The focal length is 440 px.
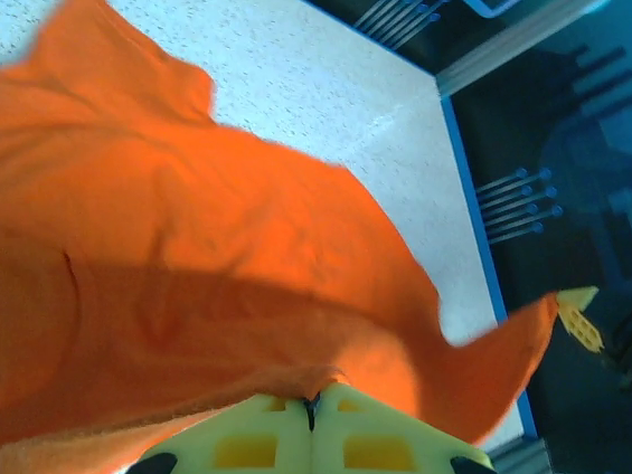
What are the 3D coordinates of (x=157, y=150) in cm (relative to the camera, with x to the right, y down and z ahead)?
(-14.7, -8.0, 40.0)

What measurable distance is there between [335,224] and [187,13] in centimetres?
29.8

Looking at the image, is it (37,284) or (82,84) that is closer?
(37,284)

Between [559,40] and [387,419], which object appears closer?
[387,419]

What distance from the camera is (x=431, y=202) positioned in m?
0.741

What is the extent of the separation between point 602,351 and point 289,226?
33.9 centimetres

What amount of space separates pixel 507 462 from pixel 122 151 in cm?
69.5

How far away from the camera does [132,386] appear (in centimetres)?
29.0

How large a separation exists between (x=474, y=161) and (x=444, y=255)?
29.9cm

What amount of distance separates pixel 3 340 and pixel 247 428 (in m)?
0.275

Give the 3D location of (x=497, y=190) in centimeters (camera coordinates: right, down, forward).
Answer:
(36.1, -9.2, 87.6)

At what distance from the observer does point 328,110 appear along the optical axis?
0.624 metres

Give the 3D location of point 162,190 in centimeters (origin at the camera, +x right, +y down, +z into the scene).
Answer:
(-13.8, -4.2, 39.0)

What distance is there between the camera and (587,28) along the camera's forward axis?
78.0 centimetres

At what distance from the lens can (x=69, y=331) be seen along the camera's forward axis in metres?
0.295

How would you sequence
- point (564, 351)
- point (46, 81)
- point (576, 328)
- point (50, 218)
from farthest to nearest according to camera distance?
point (564, 351) → point (576, 328) → point (46, 81) → point (50, 218)

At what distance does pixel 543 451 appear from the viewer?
75.2 centimetres

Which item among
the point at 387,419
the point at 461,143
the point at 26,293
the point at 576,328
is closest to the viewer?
the point at 387,419

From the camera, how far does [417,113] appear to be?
81.0 cm

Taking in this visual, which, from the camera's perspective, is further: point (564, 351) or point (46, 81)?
point (564, 351)

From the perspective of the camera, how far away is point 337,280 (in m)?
0.512

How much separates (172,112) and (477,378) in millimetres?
403

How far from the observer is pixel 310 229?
50.8 cm
